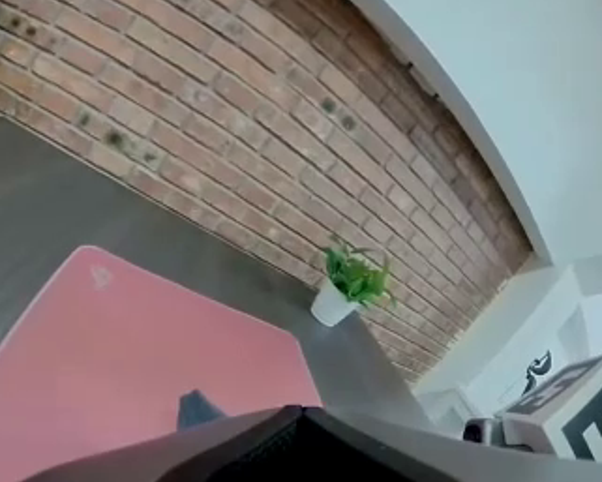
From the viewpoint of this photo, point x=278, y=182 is 73.4 centimeters away.
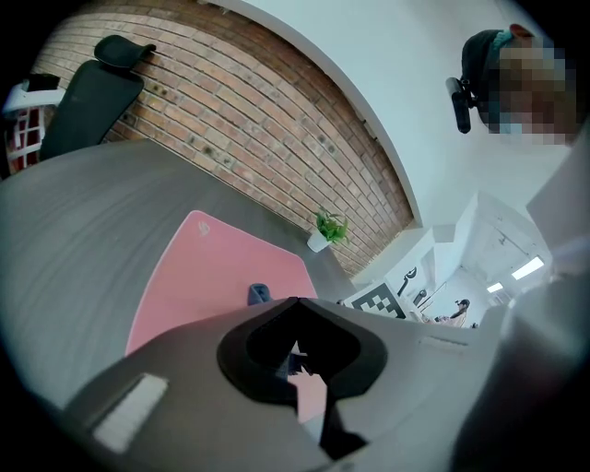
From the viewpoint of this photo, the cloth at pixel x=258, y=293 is 25.0 centimeters away.
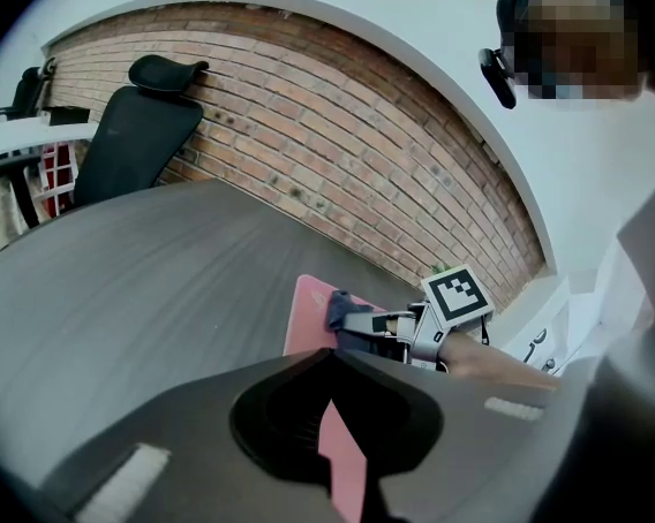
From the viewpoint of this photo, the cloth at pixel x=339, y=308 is 26.5 centimeters away.
